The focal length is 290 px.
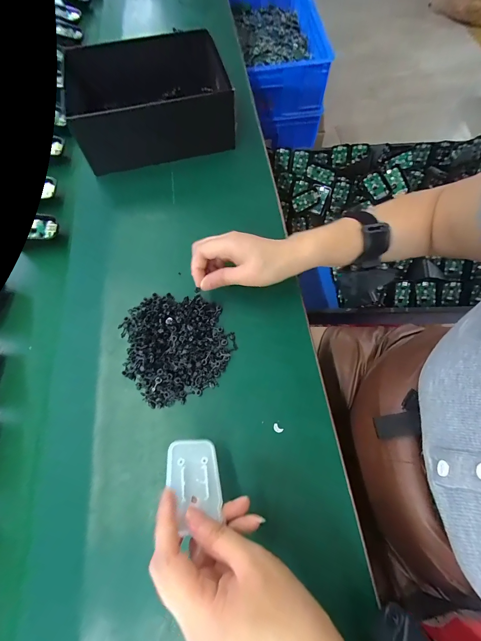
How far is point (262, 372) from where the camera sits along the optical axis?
12.70 inches

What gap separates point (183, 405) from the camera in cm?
31.0

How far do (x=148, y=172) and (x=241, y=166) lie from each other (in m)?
0.14

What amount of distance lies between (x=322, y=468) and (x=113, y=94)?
24.50 inches

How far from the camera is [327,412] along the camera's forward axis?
300 mm

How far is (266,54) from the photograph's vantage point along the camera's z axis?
0.84 meters

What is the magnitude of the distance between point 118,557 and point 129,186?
1.480ft

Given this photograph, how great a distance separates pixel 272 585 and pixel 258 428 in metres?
0.13

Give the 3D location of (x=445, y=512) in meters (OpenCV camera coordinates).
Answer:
(0.154, 0.144, 0.215)

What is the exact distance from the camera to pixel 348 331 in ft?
1.56

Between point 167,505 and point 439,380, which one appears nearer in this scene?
point 167,505

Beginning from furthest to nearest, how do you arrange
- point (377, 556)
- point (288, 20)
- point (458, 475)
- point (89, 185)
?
1. point (288, 20)
2. point (89, 185)
3. point (377, 556)
4. point (458, 475)

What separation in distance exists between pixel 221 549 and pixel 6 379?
29.6 cm

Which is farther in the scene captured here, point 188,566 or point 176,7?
point 176,7

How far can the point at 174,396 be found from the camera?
12.21 inches

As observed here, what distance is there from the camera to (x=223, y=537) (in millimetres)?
203

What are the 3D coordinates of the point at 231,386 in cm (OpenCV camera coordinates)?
(-1.0, 7.3, 31.6)

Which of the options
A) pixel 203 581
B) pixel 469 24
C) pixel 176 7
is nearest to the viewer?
pixel 203 581

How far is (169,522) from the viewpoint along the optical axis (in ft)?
0.65

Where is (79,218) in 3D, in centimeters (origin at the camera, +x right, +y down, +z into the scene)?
(-23.7, -15.0, 42.4)

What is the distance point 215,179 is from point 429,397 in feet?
1.30

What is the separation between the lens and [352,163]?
0.65 metres

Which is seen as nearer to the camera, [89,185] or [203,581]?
[203,581]
